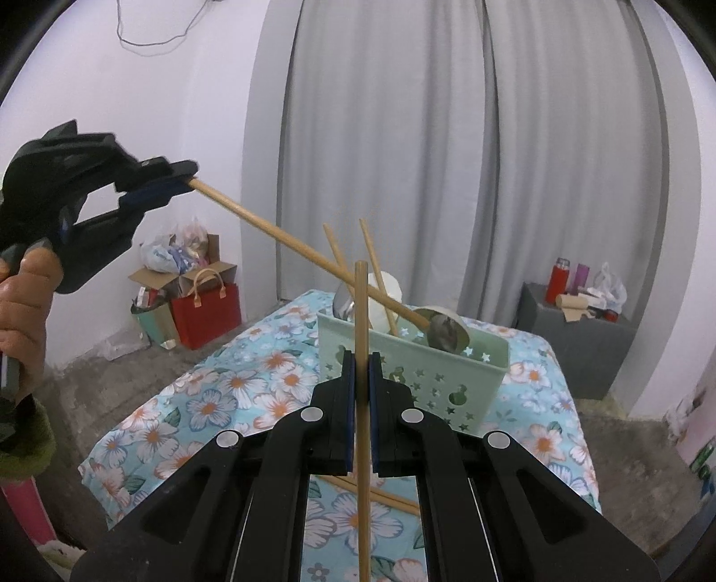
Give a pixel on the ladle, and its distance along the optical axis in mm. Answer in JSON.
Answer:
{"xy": [443, 331], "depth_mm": 224}

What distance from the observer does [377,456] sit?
6.8 cm

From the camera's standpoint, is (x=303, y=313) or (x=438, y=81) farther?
(x=438, y=81)

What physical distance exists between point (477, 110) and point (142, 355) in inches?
76.18

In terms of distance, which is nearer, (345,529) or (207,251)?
(345,529)

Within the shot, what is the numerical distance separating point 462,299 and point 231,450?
125.7cm

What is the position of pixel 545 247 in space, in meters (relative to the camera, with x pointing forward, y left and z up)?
(1.114, -0.861, 0.227)

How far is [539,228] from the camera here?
1.09 metres

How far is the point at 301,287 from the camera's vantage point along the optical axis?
164.3 cm

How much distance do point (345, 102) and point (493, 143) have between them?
29.62 inches

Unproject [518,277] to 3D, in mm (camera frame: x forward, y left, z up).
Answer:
(1163, -720, 81)

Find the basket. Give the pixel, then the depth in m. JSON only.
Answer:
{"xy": [448, 372], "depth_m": 0.220}

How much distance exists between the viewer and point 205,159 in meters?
1.18

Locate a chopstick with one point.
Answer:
(296,244)

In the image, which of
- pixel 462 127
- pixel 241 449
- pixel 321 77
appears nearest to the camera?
pixel 241 449

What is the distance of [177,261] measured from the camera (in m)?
1.16

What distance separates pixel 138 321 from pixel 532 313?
1844mm

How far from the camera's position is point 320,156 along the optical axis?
4.274 ft

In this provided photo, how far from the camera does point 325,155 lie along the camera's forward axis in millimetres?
1291

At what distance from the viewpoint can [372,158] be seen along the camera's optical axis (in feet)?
4.00
